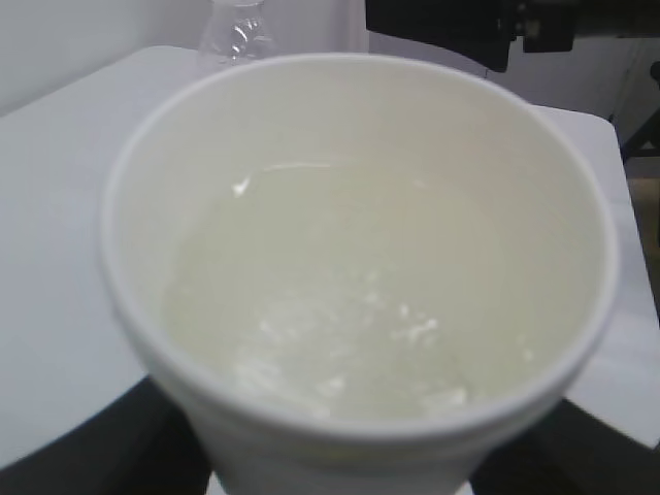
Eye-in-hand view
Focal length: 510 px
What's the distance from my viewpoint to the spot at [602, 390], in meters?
0.279
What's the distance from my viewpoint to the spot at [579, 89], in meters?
1.612
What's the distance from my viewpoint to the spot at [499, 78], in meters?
1.566
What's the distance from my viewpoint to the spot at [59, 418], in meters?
0.253
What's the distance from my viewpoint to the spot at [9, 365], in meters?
0.276
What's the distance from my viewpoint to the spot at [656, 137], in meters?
1.124
